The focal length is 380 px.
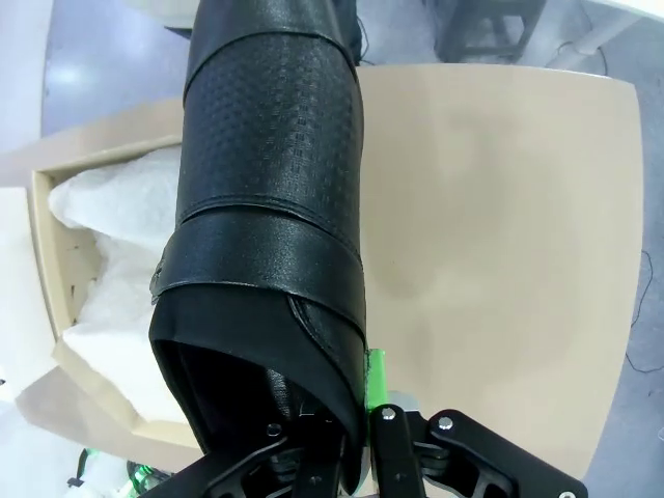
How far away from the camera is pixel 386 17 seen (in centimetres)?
111.7

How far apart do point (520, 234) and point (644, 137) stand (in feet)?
4.049

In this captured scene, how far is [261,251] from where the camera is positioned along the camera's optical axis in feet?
0.313

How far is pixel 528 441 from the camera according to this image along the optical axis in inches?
17.41

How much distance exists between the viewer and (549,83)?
346 millimetres

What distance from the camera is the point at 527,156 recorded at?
1.212 ft

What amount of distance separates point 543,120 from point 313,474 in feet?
1.387

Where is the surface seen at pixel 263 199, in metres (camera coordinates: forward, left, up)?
(0.102, 0.019, 0.016)

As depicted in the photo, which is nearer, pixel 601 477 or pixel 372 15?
pixel 372 15

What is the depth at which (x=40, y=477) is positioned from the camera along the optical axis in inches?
43.52

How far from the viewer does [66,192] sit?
35.2 centimetres

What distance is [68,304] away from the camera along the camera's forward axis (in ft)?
1.329

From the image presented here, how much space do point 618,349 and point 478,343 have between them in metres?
0.213

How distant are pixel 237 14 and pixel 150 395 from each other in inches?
19.55

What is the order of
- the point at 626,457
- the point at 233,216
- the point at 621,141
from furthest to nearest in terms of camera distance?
the point at 626,457, the point at 621,141, the point at 233,216

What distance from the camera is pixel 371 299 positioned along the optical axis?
433mm

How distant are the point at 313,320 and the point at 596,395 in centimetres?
52.2

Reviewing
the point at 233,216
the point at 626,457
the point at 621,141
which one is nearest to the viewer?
the point at 233,216

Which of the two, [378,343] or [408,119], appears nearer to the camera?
[408,119]

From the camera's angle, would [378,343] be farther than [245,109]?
Yes

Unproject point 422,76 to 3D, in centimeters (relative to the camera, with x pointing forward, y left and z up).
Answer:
(37.1, -10.0, 20.0)

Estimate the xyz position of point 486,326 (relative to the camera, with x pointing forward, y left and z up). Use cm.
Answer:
(41.7, -18.5, -8.1)

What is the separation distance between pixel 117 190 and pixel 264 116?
316mm
